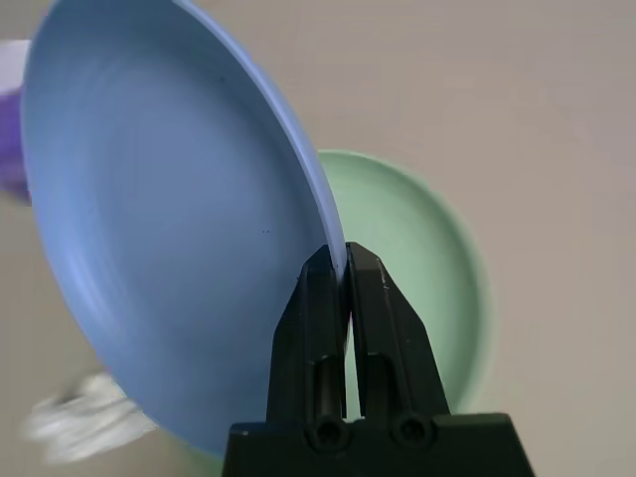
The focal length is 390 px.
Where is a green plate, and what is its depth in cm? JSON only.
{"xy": [390, 211], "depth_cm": 24.3}
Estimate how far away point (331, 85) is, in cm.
30.3
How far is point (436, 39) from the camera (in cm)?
29.7
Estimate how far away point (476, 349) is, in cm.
21.1
